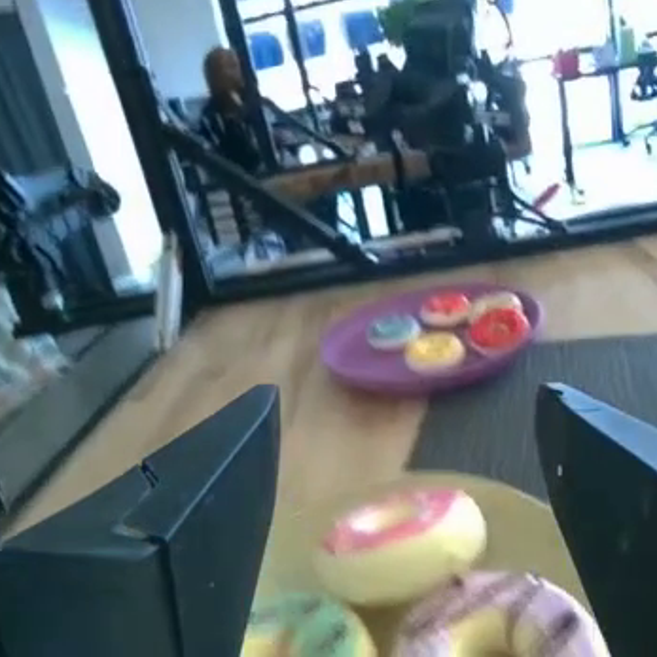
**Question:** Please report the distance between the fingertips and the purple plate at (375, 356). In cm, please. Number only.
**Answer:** 43.6

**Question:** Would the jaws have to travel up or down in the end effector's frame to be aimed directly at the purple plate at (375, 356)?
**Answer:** down

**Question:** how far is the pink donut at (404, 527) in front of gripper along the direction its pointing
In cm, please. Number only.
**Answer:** 12.6

